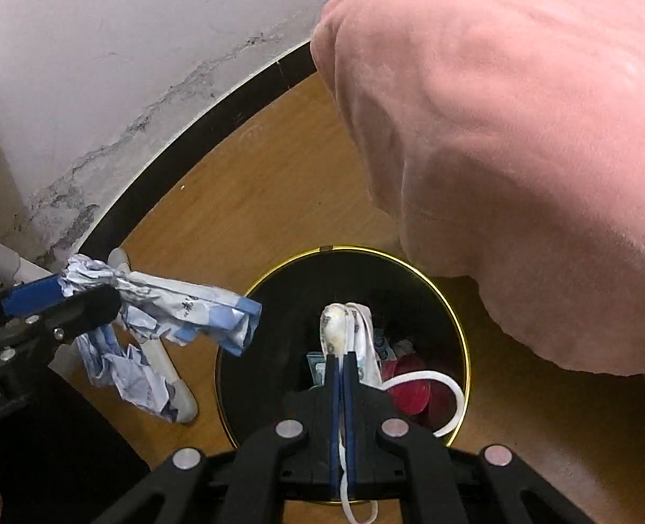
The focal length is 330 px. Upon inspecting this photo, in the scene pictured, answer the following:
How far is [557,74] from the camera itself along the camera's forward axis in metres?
0.134

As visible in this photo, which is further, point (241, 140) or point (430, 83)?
point (241, 140)

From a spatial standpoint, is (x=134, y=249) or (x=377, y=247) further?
(x=134, y=249)

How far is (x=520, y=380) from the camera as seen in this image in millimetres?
396

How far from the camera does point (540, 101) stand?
0.449 ft

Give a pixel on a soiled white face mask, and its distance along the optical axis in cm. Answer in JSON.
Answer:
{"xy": [346, 325], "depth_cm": 14.5}

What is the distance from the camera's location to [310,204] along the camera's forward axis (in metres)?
0.656

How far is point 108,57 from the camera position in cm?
48.6

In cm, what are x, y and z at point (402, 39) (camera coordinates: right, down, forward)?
(5.7, -17.1, 20.1)

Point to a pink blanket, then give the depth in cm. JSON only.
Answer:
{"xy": [578, 150], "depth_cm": 12.3}

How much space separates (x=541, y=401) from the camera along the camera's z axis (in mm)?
371

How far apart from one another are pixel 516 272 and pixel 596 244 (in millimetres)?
81

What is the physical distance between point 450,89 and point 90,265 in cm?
23.7

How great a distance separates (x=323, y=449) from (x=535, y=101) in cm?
19.5

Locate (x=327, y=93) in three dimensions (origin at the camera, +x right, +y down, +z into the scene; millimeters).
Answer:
(7, -454, 800)

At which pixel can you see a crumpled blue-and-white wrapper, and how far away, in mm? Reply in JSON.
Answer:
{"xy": [189, 310], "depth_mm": 136}

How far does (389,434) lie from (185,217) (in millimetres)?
779

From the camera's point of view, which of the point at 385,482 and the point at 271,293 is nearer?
the point at 385,482

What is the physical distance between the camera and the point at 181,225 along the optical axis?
746 millimetres

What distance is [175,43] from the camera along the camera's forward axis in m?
0.574
